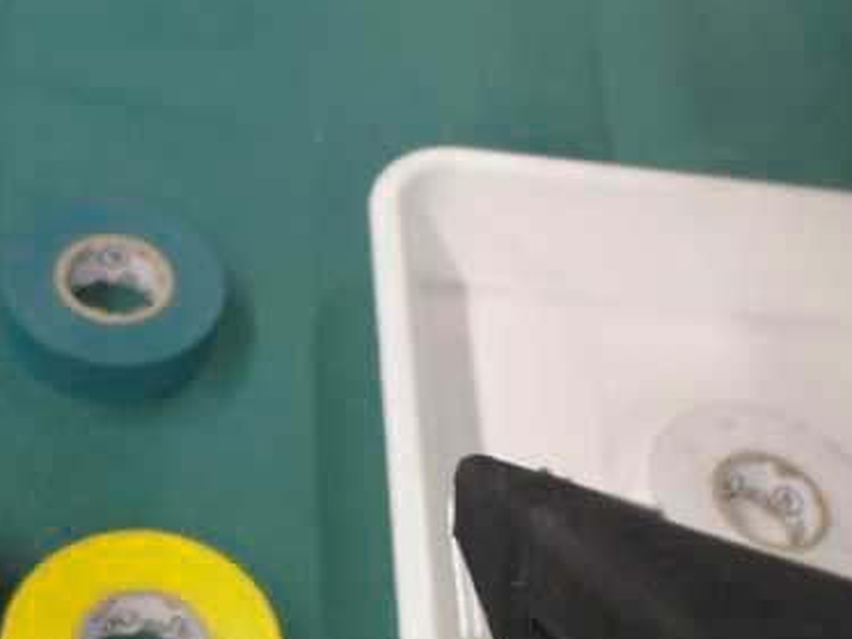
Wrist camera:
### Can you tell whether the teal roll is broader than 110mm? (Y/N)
N.

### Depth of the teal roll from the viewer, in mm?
486

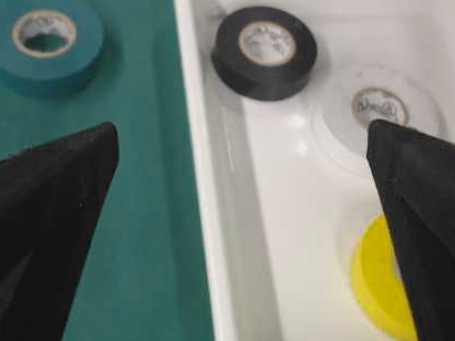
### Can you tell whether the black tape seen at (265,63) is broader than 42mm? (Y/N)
Y.

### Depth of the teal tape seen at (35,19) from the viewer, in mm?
448

